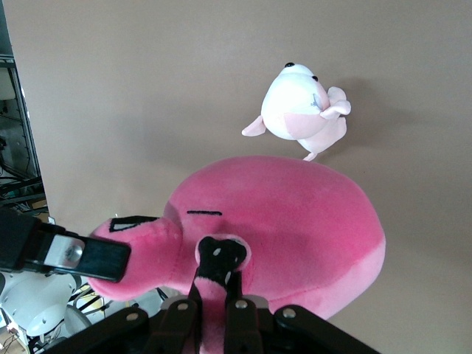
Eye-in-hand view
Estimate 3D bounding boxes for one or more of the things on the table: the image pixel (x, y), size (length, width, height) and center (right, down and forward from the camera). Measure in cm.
- white plush toy: [296, 106]; [13.2, 11.6, 17.1]; [12.1, -10.3, 47.9] cm

